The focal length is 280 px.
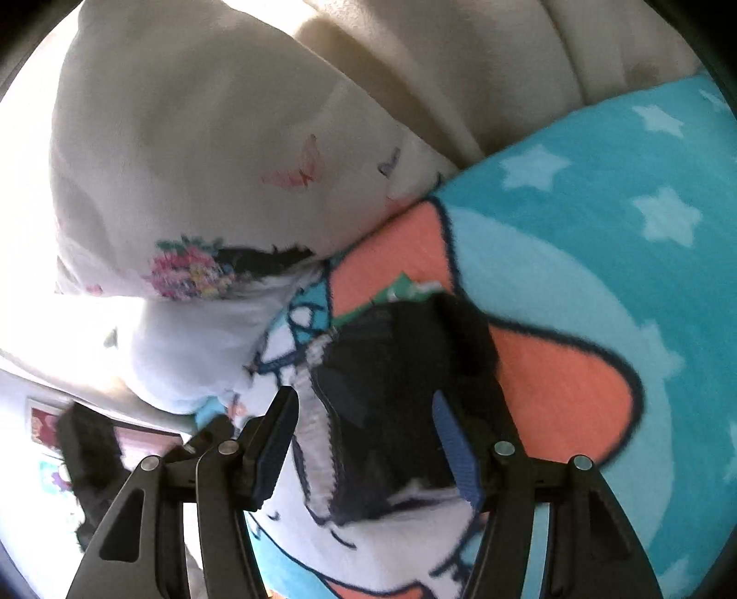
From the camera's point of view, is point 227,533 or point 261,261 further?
point 261,261

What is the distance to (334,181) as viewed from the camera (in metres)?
0.18

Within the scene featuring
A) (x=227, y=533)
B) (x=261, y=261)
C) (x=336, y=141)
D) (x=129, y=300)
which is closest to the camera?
(x=227, y=533)

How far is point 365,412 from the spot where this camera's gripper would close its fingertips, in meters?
0.04

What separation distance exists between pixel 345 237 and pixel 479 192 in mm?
127

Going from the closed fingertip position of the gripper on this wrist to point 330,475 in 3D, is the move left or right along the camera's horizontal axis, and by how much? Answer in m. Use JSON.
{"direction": "left", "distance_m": 0.023}

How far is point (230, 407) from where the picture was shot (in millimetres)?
397

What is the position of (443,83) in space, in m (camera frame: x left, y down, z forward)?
(-0.062, -0.183, 0.162)

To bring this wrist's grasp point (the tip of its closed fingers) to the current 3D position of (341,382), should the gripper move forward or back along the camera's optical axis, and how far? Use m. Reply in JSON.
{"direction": "forward", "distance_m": 0.046}

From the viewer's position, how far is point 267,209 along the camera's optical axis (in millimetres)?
176

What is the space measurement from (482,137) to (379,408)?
0.824 feet

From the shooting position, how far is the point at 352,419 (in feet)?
0.54

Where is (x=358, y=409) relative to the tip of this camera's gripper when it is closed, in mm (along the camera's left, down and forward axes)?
(5, 19, 34)

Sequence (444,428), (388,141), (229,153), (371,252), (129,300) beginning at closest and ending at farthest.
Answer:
(444,428) → (229,153) → (388,141) → (371,252) → (129,300)

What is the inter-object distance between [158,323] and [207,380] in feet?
0.36

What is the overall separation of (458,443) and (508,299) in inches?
4.92

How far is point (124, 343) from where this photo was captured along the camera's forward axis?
315 mm

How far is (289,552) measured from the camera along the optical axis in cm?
23.2

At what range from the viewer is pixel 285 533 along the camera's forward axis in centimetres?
24.2

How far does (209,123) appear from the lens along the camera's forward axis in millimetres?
106

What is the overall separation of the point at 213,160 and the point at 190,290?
156 mm

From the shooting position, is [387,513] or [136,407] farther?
[136,407]

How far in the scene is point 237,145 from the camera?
0.414 feet

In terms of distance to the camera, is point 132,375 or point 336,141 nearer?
point 336,141

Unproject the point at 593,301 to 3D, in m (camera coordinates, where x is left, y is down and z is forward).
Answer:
(-0.142, -0.009, 0.133)

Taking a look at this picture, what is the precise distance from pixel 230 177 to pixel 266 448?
5.77 inches

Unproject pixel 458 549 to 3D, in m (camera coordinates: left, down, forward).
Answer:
(-0.063, 0.157, 0.135)
